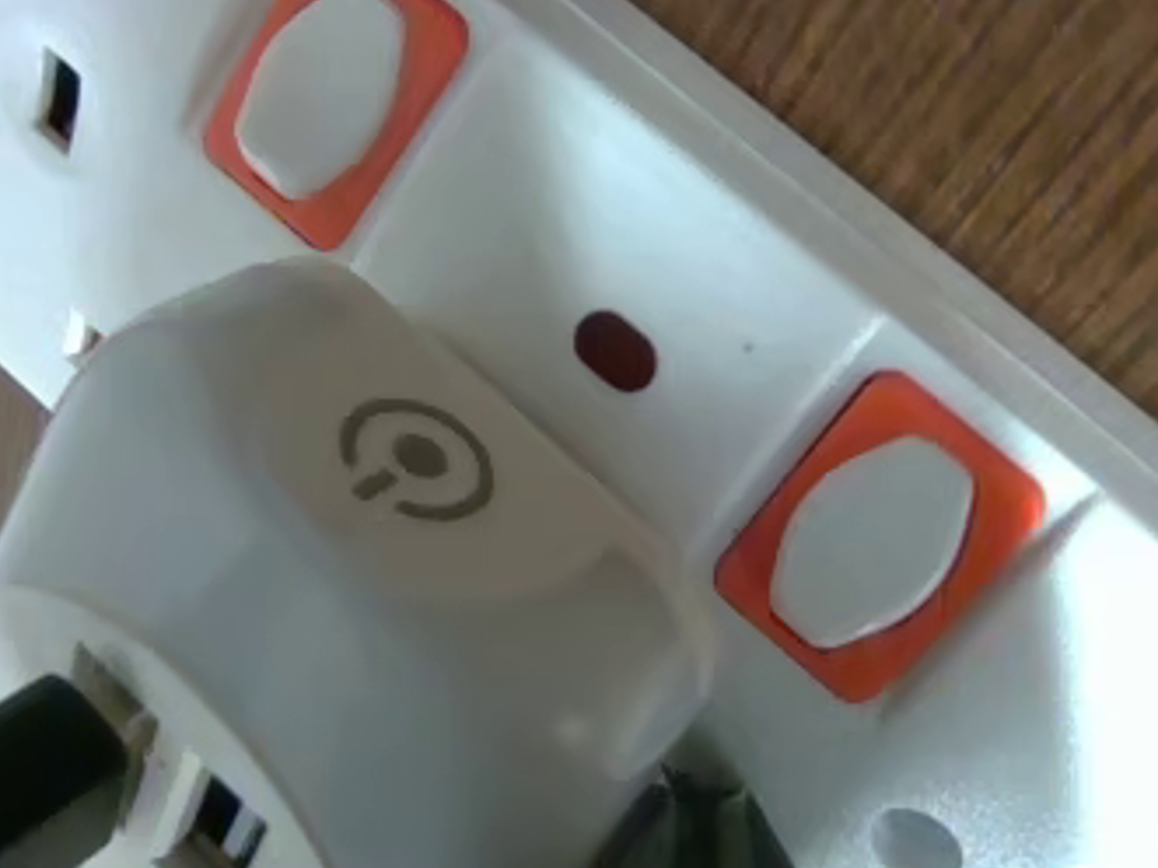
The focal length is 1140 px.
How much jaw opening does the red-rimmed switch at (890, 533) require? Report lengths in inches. 0.8 in
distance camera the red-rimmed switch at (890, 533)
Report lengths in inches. 3.2 in
